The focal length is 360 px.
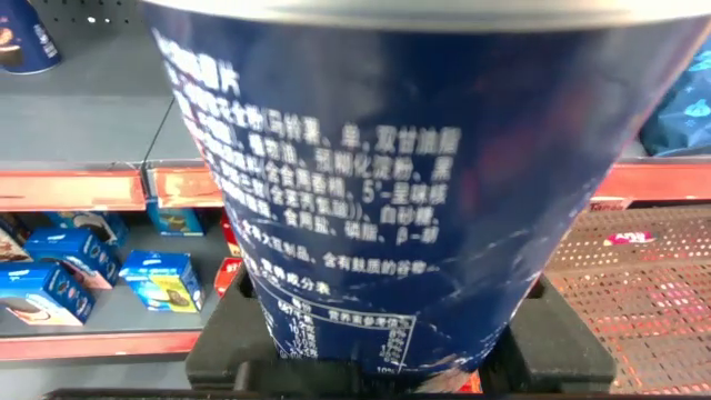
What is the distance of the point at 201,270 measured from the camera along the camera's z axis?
26.69 inches

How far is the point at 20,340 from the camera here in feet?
1.926

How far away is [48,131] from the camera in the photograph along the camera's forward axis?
36.8 cm

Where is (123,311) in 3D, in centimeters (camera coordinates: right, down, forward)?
(-40.4, 19.2, 62.2)

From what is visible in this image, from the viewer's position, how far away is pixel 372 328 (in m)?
0.060

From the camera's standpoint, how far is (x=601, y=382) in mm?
68

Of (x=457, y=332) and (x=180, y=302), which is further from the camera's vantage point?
(x=180, y=302)

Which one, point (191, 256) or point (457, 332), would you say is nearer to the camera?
point (457, 332)

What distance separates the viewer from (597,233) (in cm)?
43.2

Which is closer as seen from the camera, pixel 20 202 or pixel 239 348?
pixel 239 348

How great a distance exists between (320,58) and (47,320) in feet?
2.543

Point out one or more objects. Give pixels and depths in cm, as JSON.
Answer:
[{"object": "shelf can", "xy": [22, 32], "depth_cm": 40.2}, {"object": "dark blue chip can", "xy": [378, 167], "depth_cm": 4.0}, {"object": "perforated basket", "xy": [656, 290], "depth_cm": 44.6}]

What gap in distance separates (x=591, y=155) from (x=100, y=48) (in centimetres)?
60.1

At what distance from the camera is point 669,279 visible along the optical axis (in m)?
0.457

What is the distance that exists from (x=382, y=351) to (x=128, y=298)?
2.358 ft

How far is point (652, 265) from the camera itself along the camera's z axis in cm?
46.3

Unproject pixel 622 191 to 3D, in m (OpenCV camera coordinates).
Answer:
(0.290, -0.010, 0.402)

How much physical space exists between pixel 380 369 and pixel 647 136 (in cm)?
45.0
